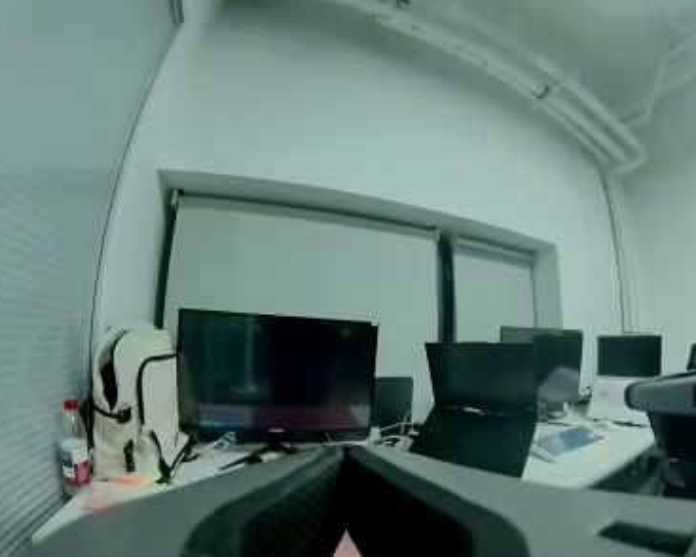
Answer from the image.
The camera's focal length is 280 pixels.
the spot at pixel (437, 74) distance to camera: 1.662 m
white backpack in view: 1
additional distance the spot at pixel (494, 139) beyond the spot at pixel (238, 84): 0.484 m
